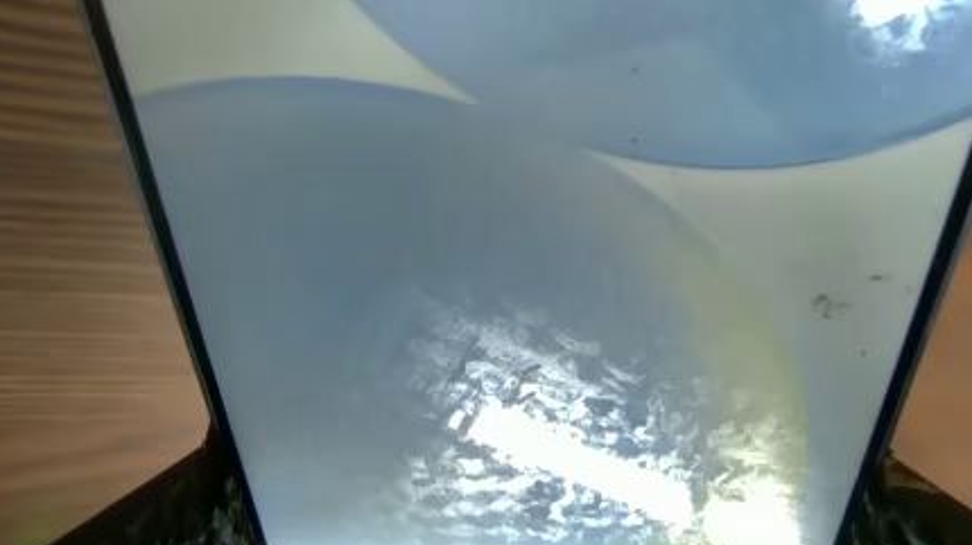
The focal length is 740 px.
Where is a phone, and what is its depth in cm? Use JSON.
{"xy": [563, 123], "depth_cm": 6.1}
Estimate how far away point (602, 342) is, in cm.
7.3
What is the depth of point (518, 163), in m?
0.06
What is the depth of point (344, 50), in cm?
5.8
